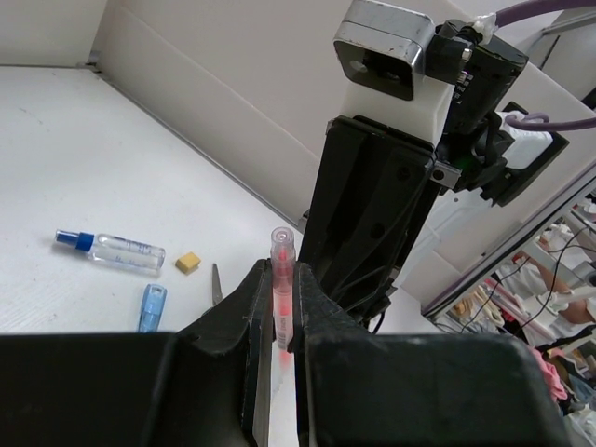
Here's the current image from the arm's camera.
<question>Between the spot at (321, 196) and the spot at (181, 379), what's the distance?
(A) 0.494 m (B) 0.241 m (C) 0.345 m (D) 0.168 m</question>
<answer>D</answer>
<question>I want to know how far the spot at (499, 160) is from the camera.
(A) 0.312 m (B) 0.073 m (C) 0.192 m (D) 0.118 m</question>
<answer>A</answer>
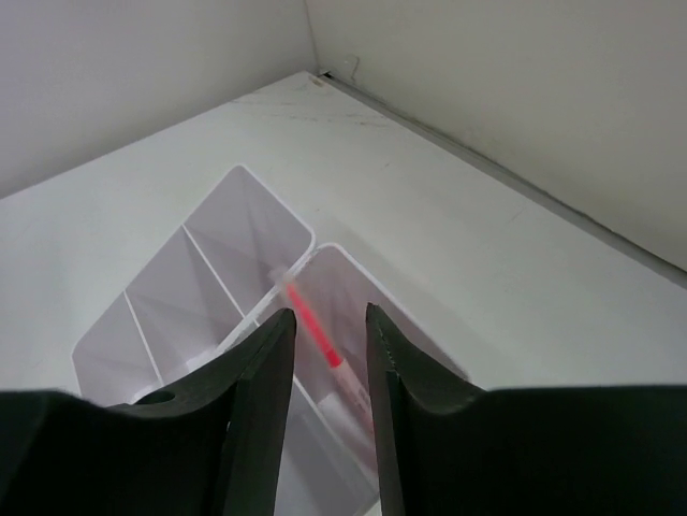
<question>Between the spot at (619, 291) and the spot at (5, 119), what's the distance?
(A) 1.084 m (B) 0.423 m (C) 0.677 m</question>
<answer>C</answer>
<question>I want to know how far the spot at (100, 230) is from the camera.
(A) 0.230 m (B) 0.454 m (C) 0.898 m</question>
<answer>B</answer>
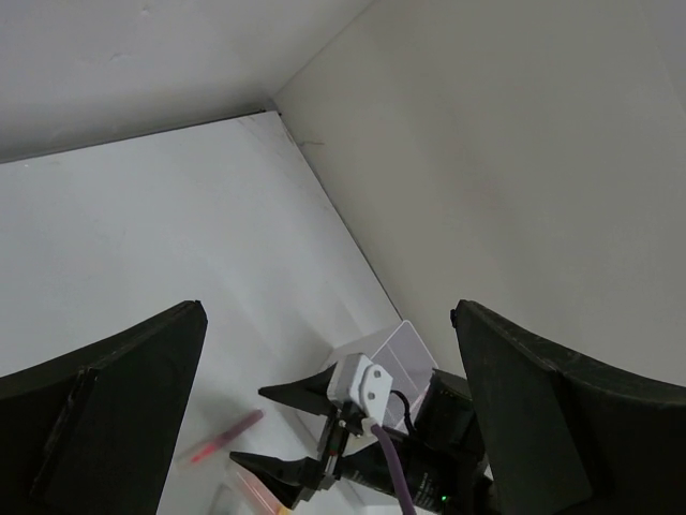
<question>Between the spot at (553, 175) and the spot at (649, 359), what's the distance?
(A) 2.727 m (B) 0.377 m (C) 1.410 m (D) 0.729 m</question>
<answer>B</answer>
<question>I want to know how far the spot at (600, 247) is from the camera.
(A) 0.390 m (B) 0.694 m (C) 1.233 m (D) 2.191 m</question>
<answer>B</answer>
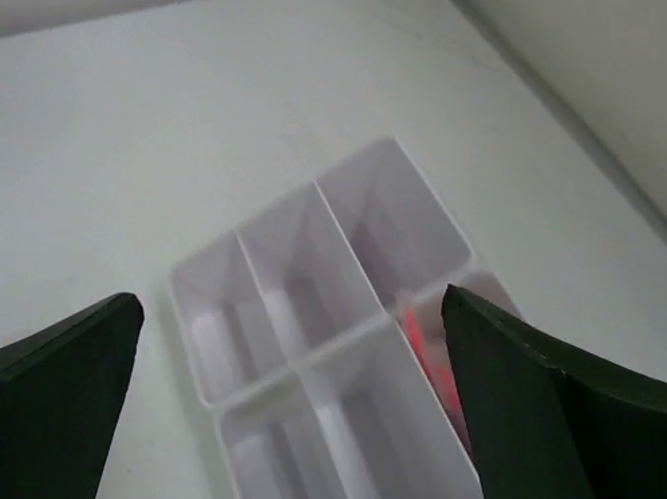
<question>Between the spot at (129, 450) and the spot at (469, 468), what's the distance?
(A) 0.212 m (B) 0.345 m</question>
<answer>A</answer>
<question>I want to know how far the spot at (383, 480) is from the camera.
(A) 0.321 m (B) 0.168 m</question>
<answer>A</answer>
